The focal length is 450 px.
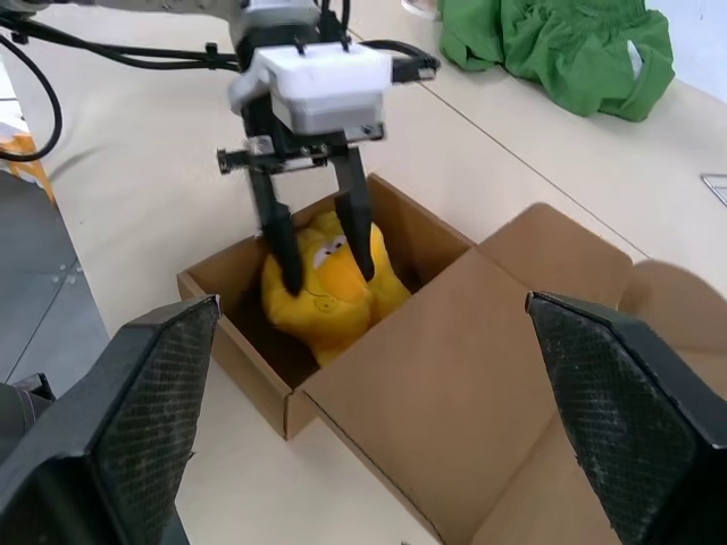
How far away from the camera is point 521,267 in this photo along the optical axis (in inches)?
9.59

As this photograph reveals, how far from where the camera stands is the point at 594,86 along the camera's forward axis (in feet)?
1.678

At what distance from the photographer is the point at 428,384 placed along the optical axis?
189 mm

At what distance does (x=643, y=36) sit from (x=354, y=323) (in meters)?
0.499

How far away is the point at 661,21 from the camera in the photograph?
48.8 cm

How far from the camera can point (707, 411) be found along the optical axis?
5.7cm

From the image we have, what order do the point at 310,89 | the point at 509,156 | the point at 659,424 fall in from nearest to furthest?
the point at 659,424 < the point at 310,89 < the point at 509,156

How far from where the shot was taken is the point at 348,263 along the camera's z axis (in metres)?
0.244

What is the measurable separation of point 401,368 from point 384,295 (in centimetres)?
6.6

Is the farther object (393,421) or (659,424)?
(393,421)

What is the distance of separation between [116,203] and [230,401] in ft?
0.638

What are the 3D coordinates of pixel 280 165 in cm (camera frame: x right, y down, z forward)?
(-3.6, -5.2, 22.7)

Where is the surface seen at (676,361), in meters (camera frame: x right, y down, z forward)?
(0.050, 0.014, 0.066)

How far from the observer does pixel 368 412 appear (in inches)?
6.99

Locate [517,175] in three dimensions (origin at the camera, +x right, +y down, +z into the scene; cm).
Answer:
(16.5, -9.1, 43.8)

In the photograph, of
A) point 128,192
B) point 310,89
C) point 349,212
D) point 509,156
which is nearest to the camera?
point 310,89

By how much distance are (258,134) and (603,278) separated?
197mm

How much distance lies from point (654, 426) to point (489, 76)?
0.586 meters

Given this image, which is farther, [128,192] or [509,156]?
[509,156]

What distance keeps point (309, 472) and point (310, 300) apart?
90mm

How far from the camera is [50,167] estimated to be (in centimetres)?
35.9

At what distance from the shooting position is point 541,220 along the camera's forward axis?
257 millimetres

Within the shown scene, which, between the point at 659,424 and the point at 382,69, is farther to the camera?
the point at 382,69
